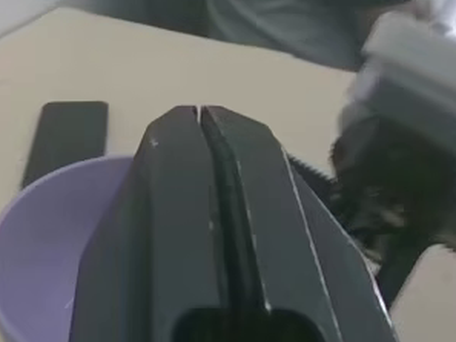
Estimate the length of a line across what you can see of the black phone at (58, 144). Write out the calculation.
Real size ≈ 7.1 cm
Edges: (31, 144), (105, 144)
Size in the image = 105 − 31 = 74 px
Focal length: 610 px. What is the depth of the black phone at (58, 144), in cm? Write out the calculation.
Distance from the camera = focal length × real size ÷ size in the image = 610 × 7.1 ÷ 74 = 58.5 cm
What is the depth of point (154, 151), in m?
0.076
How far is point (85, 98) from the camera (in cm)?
67.0
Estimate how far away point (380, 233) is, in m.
0.216
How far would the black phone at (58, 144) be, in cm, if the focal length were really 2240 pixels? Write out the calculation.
Distance from the camera = focal length × real size ÷ size in the image = 2240 × 7.1 ÷ 74 = 214.9 cm
